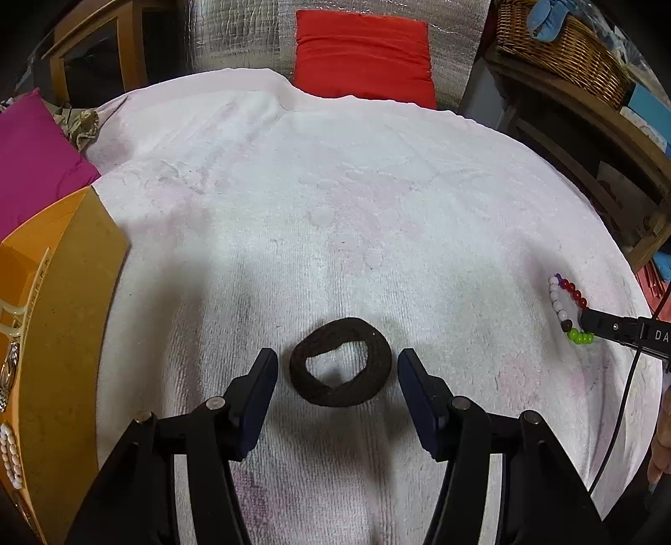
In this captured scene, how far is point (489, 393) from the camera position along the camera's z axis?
11.8cm

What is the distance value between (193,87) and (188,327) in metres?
0.48

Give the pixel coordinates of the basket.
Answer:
[558, 46]

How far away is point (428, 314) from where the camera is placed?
5.68 inches

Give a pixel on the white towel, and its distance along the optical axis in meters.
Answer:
[357, 218], 0.183 meters

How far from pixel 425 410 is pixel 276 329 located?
88 millimetres

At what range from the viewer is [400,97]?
52.4cm

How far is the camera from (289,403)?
0.11m

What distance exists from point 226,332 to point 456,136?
442 mm

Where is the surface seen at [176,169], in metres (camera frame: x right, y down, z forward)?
(-0.175, -0.131, 0.224)

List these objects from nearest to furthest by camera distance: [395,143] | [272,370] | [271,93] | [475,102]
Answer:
[272,370]
[395,143]
[271,93]
[475,102]

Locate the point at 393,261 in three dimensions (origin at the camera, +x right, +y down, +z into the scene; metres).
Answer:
(0.038, -0.017, 0.164)

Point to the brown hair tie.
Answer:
[341, 368]

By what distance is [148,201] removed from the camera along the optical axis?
186 millimetres

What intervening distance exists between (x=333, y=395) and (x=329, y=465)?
0.04 metres

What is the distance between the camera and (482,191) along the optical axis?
0.23m

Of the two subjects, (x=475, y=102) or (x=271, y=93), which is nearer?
(x=271, y=93)

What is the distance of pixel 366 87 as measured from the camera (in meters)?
0.50

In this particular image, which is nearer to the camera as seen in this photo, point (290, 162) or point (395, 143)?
point (290, 162)

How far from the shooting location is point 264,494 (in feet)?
0.29
